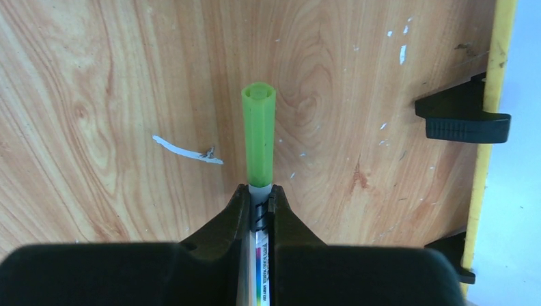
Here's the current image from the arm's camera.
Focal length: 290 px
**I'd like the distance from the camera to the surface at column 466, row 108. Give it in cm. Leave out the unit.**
12.7

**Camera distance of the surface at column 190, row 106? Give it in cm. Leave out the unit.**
12.1

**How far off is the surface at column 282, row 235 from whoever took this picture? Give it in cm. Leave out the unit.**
8.2

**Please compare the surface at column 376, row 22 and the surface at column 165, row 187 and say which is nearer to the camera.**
surface at column 376, row 22

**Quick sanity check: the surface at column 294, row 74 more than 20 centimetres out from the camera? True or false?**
false

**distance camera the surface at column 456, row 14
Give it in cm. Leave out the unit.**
12.6

